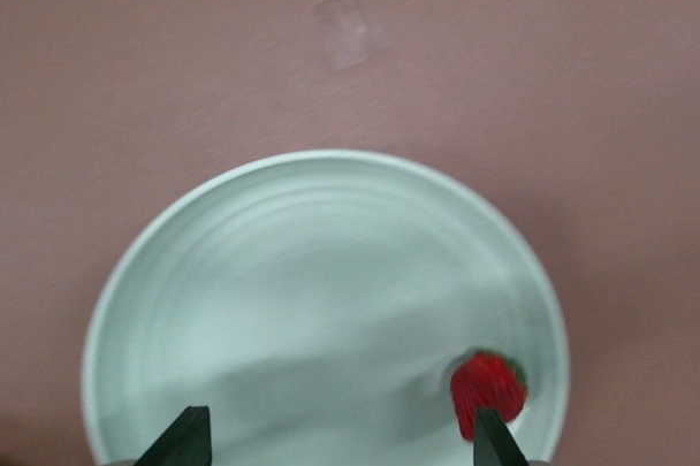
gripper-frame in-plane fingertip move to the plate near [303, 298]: left: 2.0 cm, up: 3.7 cm
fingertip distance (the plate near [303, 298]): 5.7 cm
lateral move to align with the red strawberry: right: 6.2 cm
